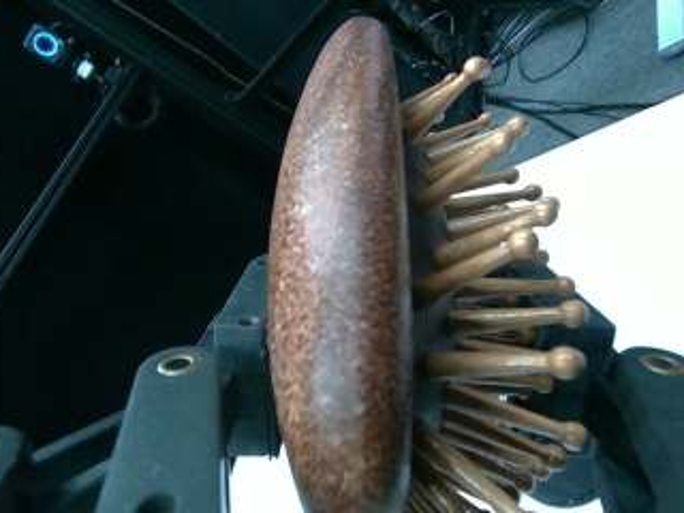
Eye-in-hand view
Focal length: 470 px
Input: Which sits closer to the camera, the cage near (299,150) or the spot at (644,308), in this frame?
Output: I can't see the cage here.
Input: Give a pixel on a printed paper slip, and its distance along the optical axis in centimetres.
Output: I'd need a view that shows the printed paper slip, and this one doesn't.
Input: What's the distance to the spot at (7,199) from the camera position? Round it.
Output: I'd say 110 cm.
